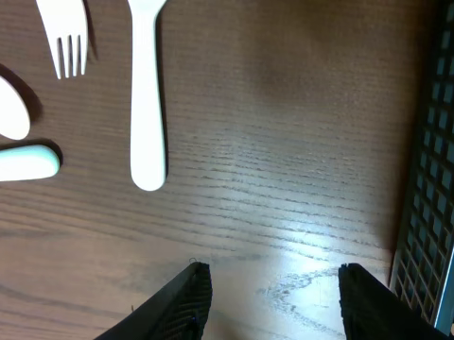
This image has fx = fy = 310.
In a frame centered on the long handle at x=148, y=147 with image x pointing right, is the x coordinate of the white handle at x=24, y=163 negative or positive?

Negative.

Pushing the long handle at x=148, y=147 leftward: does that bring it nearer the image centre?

No.

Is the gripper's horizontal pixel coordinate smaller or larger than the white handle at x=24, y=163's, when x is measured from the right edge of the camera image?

Smaller.

